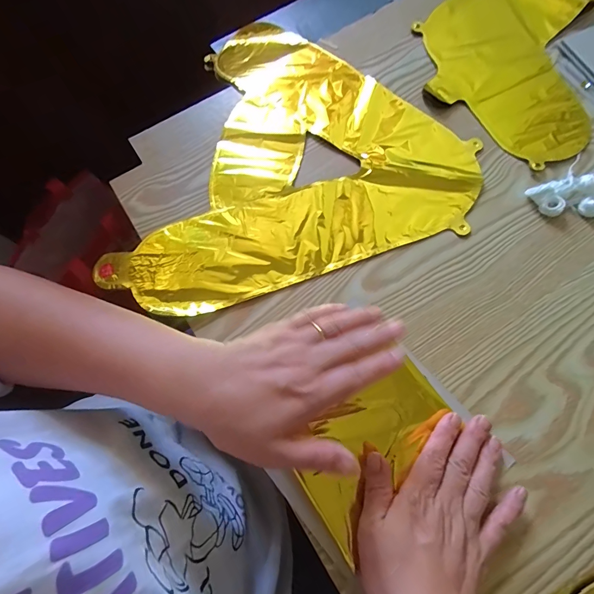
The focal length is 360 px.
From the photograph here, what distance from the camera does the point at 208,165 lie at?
40.4cm

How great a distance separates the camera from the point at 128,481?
232 millimetres

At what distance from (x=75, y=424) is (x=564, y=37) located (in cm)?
67.4

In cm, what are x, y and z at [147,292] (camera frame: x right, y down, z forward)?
(-14.7, -0.5, 35.5)

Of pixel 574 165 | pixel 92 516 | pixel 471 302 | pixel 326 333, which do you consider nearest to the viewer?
pixel 92 516

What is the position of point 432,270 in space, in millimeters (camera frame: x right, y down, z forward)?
(135, -27, 359)

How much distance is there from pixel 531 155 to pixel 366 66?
22.1cm

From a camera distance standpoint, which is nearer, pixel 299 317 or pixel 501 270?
pixel 299 317

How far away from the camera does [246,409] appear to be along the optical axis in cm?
22.2

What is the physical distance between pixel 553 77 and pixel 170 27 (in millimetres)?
781

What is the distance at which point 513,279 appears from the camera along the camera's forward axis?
354mm

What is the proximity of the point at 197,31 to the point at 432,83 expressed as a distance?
2.401 ft

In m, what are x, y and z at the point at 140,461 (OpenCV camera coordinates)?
(-0.115, 0.121, 0.264)

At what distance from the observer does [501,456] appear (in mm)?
295

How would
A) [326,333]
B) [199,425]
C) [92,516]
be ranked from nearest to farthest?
1. [92,516]
2. [199,425]
3. [326,333]

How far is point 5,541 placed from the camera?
0.156 m

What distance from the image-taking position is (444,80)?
0.431 m

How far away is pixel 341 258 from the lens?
36.4 cm

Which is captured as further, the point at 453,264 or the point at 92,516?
the point at 453,264

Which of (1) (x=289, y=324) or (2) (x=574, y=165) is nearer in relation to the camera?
(1) (x=289, y=324)

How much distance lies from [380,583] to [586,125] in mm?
503

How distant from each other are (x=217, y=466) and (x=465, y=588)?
0.238m

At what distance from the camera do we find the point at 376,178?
391mm
